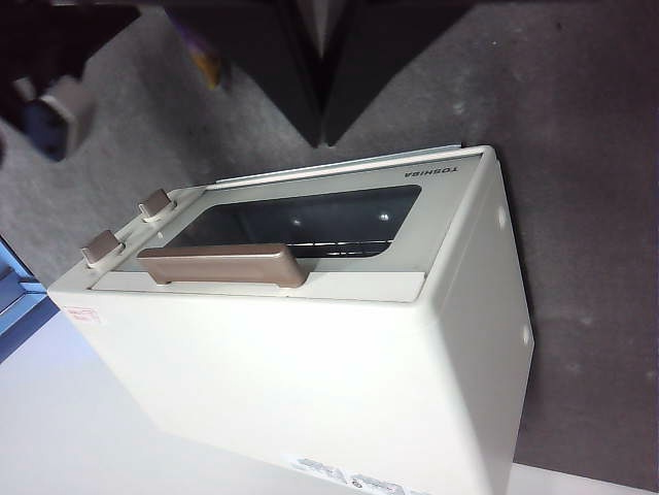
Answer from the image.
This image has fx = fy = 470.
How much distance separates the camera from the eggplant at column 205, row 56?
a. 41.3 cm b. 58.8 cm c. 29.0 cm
a. 41.3 cm
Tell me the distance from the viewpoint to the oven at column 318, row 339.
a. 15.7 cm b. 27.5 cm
b. 27.5 cm
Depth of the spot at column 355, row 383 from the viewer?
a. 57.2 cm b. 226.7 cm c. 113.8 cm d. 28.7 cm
d. 28.7 cm
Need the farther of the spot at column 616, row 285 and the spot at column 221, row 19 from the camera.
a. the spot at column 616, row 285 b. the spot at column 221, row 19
a. the spot at column 616, row 285
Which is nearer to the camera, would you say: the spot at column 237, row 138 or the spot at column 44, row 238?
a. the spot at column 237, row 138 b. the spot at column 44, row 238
a. the spot at column 237, row 138
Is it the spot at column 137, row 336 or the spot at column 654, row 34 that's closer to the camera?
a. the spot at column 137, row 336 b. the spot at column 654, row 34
b. the spot at column 654, row 34
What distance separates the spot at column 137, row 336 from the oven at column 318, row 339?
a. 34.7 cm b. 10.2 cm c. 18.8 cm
c. 18.8 cm
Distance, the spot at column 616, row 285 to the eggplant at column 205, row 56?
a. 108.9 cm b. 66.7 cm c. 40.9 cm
c. 40.9 cm
